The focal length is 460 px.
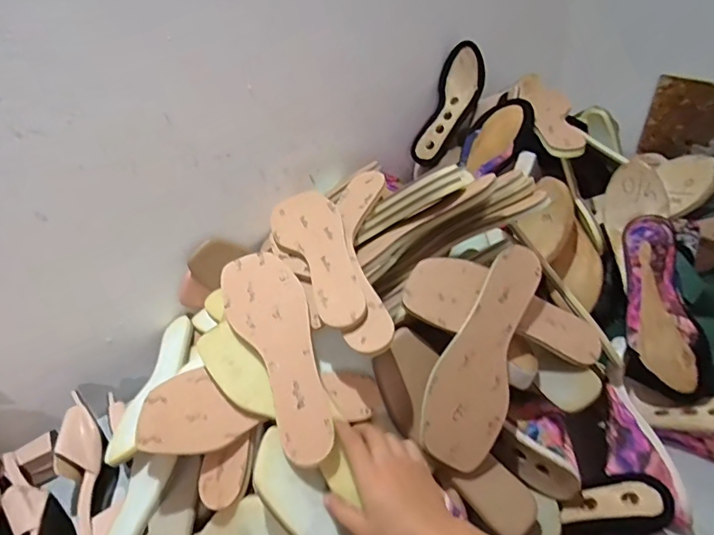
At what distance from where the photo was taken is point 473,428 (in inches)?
19.13

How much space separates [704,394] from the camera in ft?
1.957

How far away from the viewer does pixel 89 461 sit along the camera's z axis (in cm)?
59.0

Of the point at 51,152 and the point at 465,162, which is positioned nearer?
the point at 51,152

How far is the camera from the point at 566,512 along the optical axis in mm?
511

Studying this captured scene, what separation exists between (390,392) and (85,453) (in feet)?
1.317

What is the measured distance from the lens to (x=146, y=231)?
25.89 inches

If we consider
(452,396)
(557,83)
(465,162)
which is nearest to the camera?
(452,396)

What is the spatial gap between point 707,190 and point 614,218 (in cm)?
12.4

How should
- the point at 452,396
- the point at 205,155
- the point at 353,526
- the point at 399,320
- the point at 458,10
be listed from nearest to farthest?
the point at 353,526
the point at 452,396
the point at 399,320
the point at 205,155
the point at 458,10

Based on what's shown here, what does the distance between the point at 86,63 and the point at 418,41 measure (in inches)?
22.21

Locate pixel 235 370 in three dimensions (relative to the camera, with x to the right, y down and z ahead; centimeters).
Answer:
(-12.6, 10.7, 48.4)

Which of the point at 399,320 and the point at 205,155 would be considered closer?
the point at 399,320

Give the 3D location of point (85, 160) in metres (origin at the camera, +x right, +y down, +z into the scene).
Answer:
(-0.331, -0.130, 0.567)

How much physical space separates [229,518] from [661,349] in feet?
1.801

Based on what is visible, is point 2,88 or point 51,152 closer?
point 2,88

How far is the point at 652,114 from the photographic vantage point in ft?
3.393

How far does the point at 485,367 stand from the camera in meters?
0.490

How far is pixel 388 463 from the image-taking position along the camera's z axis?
0.421 metres

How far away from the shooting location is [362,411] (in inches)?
19.09

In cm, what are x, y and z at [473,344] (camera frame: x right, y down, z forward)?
(12.3, 8.2, 49.2)

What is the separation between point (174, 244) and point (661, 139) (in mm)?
1049

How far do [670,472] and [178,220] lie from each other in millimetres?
699
